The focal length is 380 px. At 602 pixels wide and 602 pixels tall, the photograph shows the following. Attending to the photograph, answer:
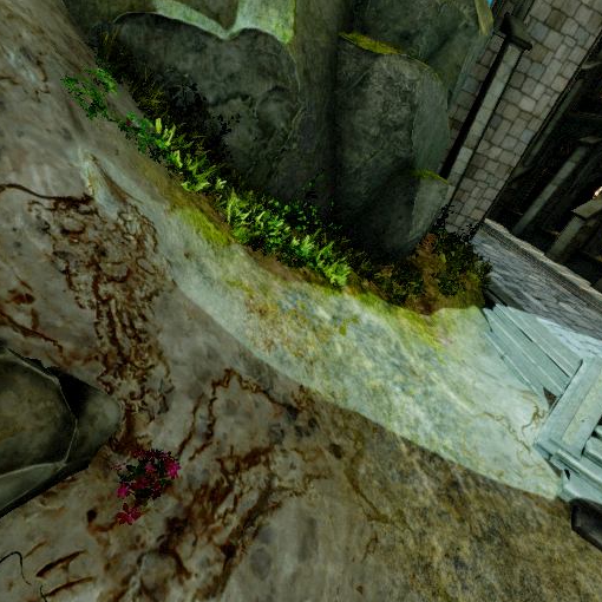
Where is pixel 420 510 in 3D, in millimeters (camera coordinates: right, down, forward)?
(1472, 2579, 4676)

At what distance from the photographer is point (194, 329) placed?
4107mm

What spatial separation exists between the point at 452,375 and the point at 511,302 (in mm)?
3982

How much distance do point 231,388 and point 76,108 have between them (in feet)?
12.0

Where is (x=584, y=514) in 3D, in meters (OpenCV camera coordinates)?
(4.13, 3.10, 5.56)

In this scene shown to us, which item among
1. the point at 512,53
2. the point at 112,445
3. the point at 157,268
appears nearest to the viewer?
the point at 112,445

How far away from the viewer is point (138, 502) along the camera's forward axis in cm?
284

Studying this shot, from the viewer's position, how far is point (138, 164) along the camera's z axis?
4773 mm

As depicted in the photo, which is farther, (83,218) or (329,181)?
(329,181)

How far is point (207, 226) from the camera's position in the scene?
17.4 feet

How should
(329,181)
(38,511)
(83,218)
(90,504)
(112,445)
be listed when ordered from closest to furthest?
1. (38,511)
2. (90,504)
3. (112,445)
4. (83,218)
5. (329,181)

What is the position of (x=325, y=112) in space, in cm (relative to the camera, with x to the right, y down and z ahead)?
(49, -382, 765)

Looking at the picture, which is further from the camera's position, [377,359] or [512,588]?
[377,359]

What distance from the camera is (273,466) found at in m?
3.89

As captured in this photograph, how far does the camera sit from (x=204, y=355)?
13.2 feet

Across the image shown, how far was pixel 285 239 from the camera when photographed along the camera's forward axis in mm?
6232

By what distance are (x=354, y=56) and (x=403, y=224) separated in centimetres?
361

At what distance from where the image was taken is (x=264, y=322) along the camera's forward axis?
503 centimetres

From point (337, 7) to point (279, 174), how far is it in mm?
3504

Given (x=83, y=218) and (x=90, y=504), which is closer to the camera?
(x=90, y=504)

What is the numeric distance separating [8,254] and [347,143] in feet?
22.5

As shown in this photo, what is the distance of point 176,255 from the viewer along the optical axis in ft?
14.6

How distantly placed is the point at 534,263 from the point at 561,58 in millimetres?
7074
